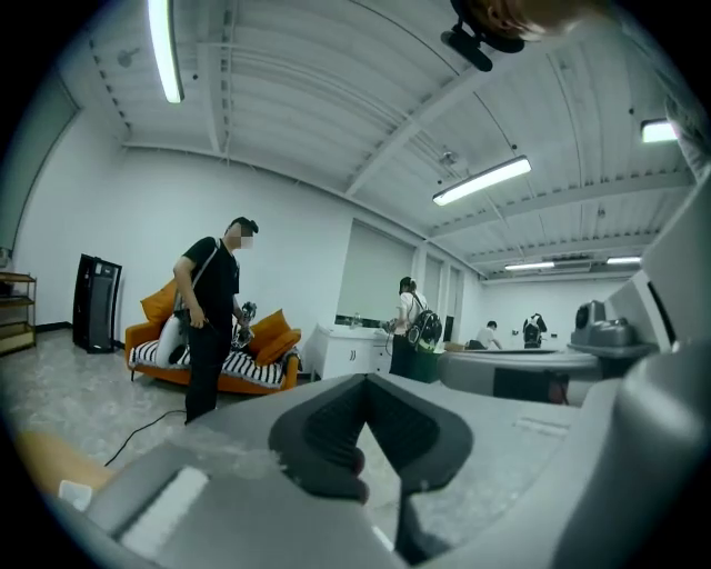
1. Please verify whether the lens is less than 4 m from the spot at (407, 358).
yes
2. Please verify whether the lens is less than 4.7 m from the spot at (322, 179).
yes
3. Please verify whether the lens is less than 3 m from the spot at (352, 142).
yes
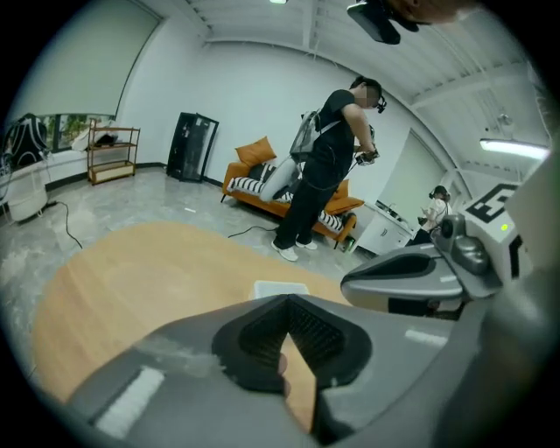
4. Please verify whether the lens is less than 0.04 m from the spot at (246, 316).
no
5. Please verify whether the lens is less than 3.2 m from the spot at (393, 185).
yes
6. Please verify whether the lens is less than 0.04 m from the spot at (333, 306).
no
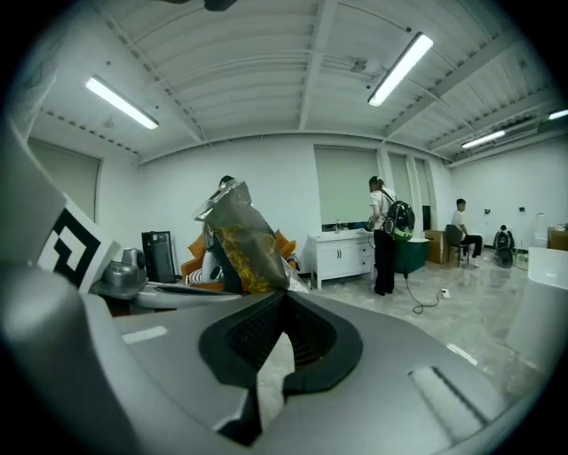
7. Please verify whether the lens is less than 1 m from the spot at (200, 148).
no
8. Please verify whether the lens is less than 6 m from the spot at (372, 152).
yes
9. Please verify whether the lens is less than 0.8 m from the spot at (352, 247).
no
